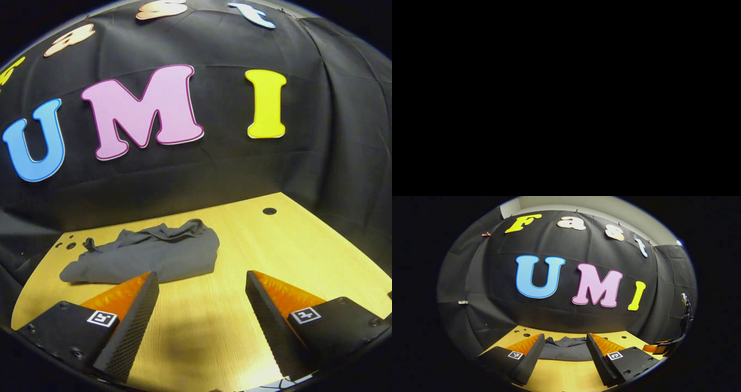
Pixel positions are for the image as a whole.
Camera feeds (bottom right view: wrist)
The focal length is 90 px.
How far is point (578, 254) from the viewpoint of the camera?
530mm

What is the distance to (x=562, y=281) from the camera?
1.833 feet

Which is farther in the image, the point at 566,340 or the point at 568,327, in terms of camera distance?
the point at 568,327

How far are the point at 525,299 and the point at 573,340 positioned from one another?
0.496 m

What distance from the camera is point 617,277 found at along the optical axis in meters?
0.558

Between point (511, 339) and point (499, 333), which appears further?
point (499, 333)

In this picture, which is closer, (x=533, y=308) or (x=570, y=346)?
(x=570, y=346)

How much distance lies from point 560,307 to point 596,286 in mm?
301

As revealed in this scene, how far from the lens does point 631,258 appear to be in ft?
1.755

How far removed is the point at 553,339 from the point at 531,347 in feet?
1.841

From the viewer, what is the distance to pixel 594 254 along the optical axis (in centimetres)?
53.3

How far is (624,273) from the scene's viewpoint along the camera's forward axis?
1.837 ft

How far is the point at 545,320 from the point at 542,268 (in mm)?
439

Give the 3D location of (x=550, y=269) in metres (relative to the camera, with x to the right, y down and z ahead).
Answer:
(-0.102, -0.199, 0.533)

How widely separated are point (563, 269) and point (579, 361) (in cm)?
64.4

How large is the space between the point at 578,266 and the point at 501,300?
66.8 centimetres

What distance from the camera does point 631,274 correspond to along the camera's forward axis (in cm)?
56.0

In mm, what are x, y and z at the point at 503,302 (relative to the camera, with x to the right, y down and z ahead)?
(-509, 54, 574)

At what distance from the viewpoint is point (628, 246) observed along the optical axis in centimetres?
51.6

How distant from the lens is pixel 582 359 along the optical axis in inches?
13.94

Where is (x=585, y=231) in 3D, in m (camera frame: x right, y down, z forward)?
(0.145, -0.577, 0.490)
